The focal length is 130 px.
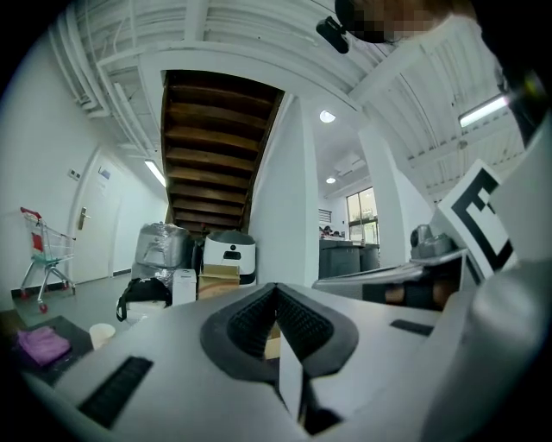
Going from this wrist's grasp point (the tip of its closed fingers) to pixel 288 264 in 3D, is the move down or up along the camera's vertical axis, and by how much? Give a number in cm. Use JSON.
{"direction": "down", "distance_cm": 23.8}

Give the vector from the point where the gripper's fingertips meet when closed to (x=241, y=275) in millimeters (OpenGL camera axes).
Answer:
(-329, -470, -1040)

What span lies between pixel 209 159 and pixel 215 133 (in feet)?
1.069

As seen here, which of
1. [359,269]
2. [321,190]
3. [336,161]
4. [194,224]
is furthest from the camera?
[321,190]

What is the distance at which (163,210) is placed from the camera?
346.8 centimetres

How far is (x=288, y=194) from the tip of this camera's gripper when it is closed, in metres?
0.896

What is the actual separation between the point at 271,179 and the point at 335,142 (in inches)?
181.98

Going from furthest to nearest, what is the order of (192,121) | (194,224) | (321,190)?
1. (321,190)
2. (194,224)
3. (192,121)

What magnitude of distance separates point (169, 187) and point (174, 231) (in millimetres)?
922

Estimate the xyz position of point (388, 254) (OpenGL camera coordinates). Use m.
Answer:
(0.985, -0.295, -0.902)

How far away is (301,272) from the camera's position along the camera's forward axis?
678mm

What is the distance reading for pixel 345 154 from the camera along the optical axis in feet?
16.314

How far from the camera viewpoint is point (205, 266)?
100.9cm

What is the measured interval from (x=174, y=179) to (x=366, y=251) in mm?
2674

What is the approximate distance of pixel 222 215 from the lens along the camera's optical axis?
7.239 ft

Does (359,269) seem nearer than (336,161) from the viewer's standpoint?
Yes

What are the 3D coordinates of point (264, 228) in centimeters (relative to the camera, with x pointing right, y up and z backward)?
(-12.2, -9.0, -145.4)

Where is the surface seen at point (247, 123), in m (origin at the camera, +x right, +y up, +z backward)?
(-0.308, 1.068, -1.216)

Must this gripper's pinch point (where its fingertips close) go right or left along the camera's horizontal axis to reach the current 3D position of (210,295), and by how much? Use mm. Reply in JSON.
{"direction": "left", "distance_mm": 494}

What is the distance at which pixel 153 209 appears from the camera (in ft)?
9.552

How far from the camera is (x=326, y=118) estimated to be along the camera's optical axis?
11.010ft

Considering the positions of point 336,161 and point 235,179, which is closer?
point 235,179

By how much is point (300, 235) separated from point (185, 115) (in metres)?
1.684

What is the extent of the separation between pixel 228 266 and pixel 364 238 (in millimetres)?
6610

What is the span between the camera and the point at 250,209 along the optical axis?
2485 millimetres

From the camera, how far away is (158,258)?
37.19 inches

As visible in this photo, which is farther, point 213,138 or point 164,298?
point 213,138
